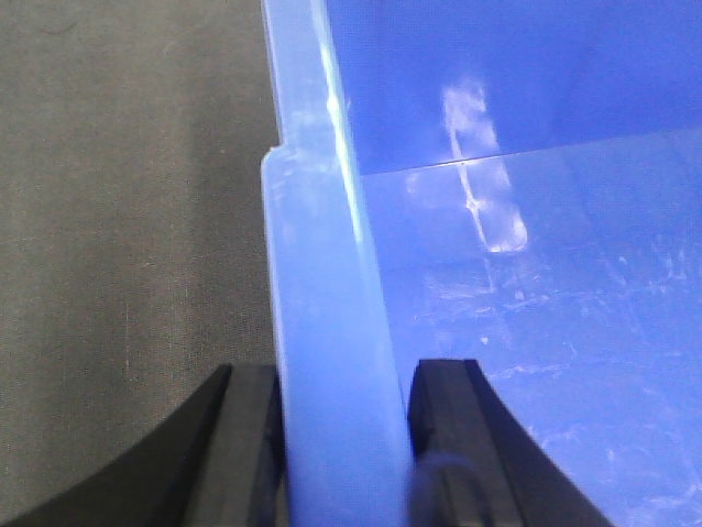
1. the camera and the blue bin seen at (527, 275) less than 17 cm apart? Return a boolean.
false
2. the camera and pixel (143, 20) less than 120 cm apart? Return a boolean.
true
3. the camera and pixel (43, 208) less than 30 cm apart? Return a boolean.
false
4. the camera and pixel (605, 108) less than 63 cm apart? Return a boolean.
true
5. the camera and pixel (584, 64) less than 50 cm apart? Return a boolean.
true
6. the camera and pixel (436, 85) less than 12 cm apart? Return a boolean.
false
